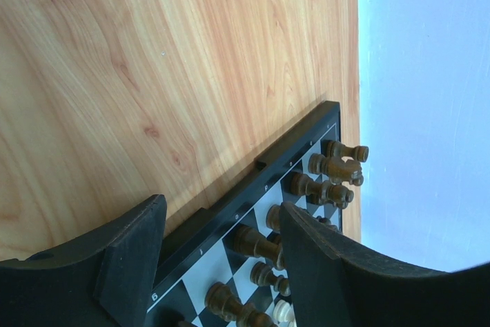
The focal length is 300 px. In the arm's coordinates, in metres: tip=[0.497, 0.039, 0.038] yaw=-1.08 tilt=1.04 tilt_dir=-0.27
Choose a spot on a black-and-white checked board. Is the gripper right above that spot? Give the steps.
Black-and-white checked board: pixel (209, 264)
Going straight down, the gripper lands at: (185, 195)
Gap right in the image ~ 0.004 m
Gap up in the image ~ -0.037 m
Image right, in the arm's axes = (cos(yaw), sin(yaw)) = (cos(-1.08), sin(-1.08)) = (0.471, -0.882)
Image up, in the arm's axes = (-sin(yaw), cos(yaw)) = (0.882, 0.471)
Move = gap right * image right + gap up * image up = 0.004 * (0.471, -0.882) + (-0.037) * (0.882, 0.471) = (-0.031, -0.021) m
Target = tip + move = (0.497, 0.039) + (-0.031, -0.021) = (0.466, 0.018) m
Distance to move = sqrt((-0.031)**2 + (-0.021)**2) = 0.037 m
Lined up (within 0.02 m)? 0.037 >= 0.02, so no
